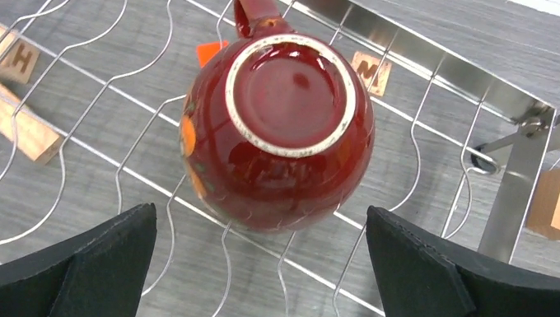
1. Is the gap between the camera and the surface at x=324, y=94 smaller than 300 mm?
yes
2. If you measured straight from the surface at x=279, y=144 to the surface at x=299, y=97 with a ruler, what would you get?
approx 22 mm
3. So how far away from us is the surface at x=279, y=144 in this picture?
About 145 mm.
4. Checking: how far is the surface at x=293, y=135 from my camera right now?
Estimated at 147 mm.
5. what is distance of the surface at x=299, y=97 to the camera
Somewhere near 150 mm.
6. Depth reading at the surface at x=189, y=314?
It's about 243 mm away.
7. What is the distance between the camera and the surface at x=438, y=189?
The depth is 286 mm.
